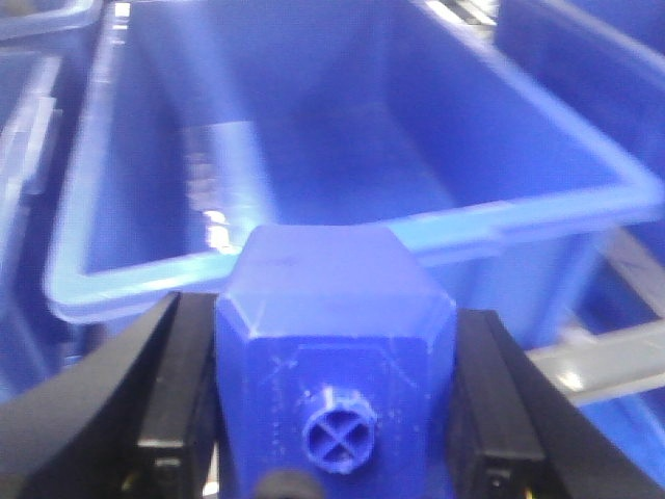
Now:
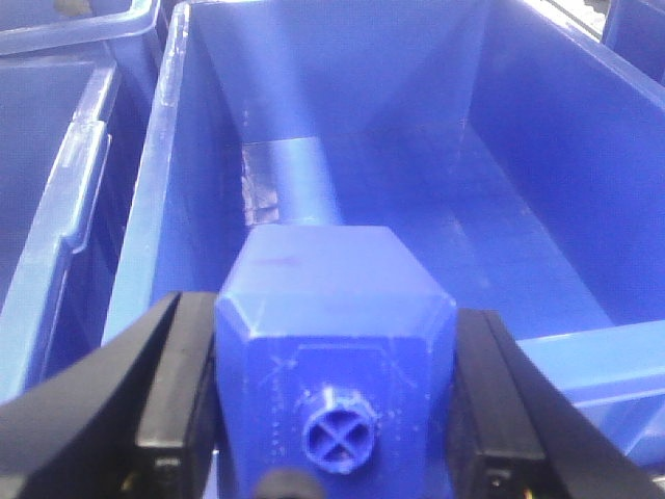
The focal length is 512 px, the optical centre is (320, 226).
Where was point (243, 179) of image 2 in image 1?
[183, 157]
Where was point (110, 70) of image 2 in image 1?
[54, 57]
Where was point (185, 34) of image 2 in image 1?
[121, 27]
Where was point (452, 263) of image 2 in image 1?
[361, 219]
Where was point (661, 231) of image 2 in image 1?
[510, 177]
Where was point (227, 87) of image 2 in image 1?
[165, 76]
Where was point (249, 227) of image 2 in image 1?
[188, 197]
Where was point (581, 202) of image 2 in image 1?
[461, 162]
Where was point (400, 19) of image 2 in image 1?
[317, 14]
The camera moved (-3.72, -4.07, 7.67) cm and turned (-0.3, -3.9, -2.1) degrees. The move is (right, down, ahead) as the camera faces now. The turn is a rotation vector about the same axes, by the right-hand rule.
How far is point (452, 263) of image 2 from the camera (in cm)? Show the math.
Match in image 1: (361, 219)
Lens distortion: small
With the camera's turn undone = (361, 219) rotated by (0.3, 3.9, 2.1) degrees = (397, 218)
Shift in x = 397 − 452 = -55 px
Pixels from centre = 397 − 320 = 77 px
Depth = (focal length × move right − pixels from centre × move ahead) / shift = (512 × (-3.72) − 77 × 7.67) / (-55) = (-1904.64 − 590.59) / (-55) = -2495.23 / (-55) = 45.4 cm
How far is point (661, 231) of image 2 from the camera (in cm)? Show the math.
Match in image 1: (510, 177)
Lens distortion: small
With the camera's turn undone = (510, 177) rotated by (0.3, 3.9, 2.1) degrees = (553, 181)
Shift in x = 553 − 661 = -108 px
Pixels from centre = 553 − 320 = 233 px
Depth = (focal length × move right − pixels from centre × move ahead) / shift = (512 × (-3.72) − 233 × 7.67) / (-108) = (-1904.64 − 1787.11) / (-108) = -3691.75 / (-108) = 34.2 cm
